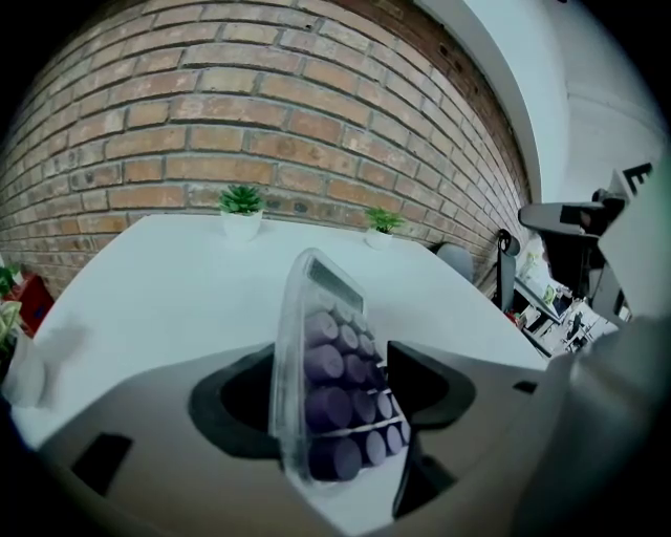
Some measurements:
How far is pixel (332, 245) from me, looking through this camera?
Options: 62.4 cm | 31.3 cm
31.3 cm
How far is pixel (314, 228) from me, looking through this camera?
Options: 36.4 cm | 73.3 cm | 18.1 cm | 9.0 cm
36.4 cm
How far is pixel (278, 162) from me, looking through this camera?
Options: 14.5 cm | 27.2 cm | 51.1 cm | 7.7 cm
27.2 cm
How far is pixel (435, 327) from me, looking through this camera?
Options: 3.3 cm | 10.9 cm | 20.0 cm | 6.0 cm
20.0 cm
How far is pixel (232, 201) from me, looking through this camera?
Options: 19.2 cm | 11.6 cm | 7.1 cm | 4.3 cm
19.2 cm
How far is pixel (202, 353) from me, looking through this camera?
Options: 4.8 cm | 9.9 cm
9.9 cm
